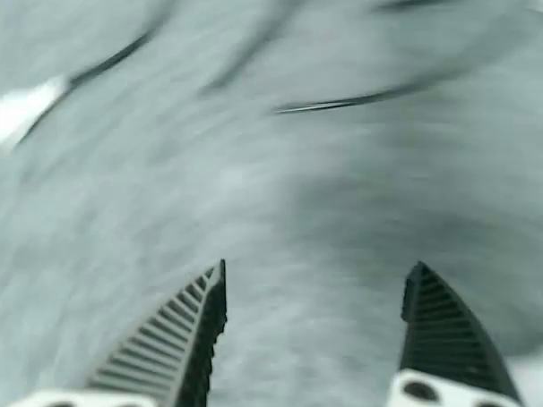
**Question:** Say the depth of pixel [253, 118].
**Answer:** Around 19.0 cm

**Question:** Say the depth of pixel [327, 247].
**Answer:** Around 18.5 cm

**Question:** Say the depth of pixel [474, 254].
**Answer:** Around 17.6 cm

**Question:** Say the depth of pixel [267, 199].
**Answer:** Around 19.0 cm

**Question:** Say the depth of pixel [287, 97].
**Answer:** Around 18.8 cm

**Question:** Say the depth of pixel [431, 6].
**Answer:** Around 18.1 cm

